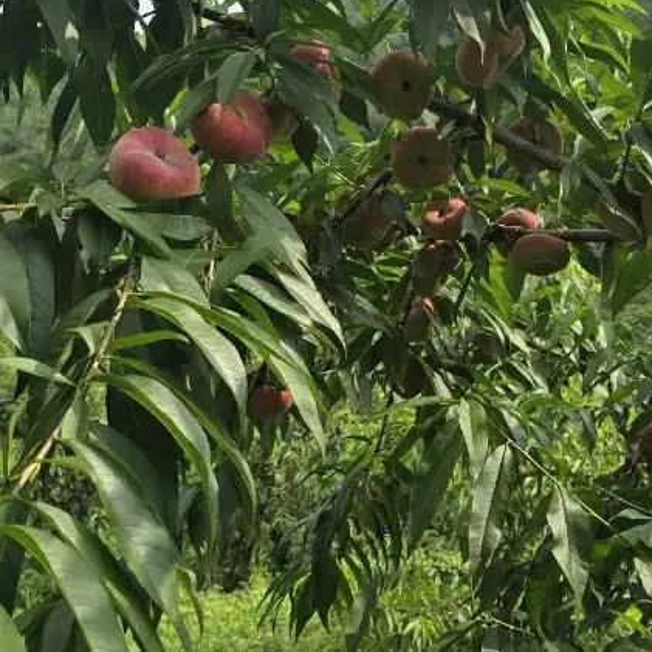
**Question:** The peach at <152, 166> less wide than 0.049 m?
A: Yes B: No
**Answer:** B

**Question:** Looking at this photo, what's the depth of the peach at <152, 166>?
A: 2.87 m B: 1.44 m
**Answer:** B

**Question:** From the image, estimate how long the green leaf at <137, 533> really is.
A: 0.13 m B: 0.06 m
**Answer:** A

